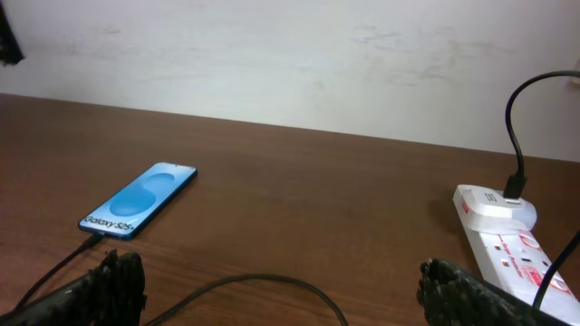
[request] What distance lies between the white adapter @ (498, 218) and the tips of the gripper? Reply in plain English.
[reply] Measured at the fingertips, my distance to the white adapter @ (498, 218) is 0.318 m.
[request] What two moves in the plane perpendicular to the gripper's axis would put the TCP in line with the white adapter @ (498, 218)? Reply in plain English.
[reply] The sideways and vertical offset from the gripper's axis to the white adapter @ (498, 218) is 0.227 m to the right and 0.115 m down.
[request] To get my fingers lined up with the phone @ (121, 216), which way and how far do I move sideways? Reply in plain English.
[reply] The lateral move that lines the hand up with the phone @ (121, 216) is 0.202 m to the left.
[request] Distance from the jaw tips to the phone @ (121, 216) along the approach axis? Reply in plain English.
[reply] Looking down the gripper's axis, the fingertips are behind the phone @ (121, 216) by 0.222 m.
